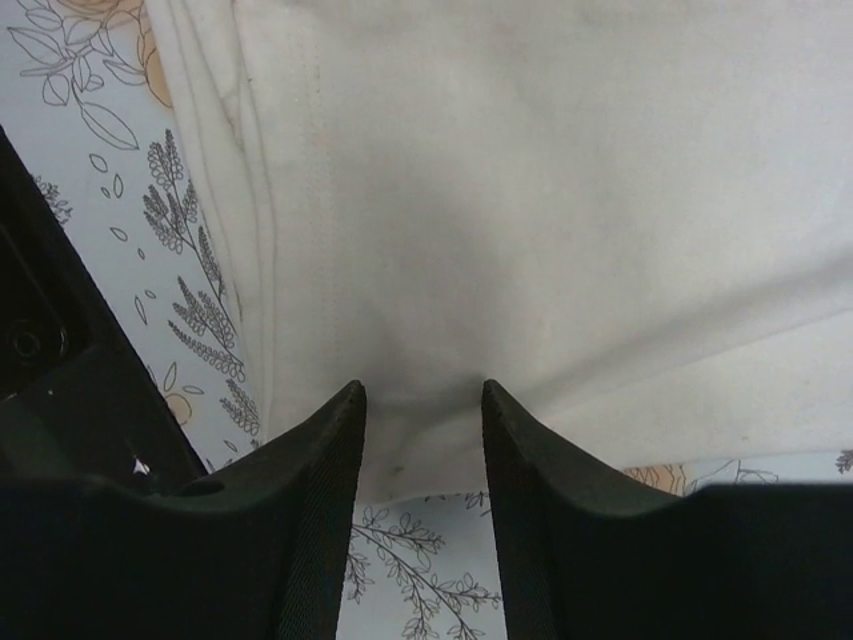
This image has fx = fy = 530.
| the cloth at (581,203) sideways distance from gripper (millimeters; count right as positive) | +43 |
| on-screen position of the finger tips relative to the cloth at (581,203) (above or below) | below |
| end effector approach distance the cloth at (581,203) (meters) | 0.034 |
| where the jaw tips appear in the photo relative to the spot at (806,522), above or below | above |
